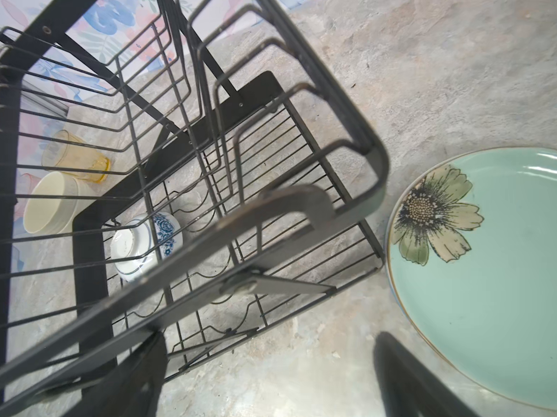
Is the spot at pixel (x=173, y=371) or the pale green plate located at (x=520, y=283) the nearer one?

The pale green plate located at (x=520, y=283)

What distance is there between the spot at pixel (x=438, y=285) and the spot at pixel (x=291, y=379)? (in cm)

18.9 centimeters

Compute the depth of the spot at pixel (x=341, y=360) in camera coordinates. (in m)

0.268 meters

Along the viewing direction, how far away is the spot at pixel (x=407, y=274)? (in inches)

9.5 inches

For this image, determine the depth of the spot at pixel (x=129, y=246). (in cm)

35.0 centimeters

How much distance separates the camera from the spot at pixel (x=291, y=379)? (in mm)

281 millimeters

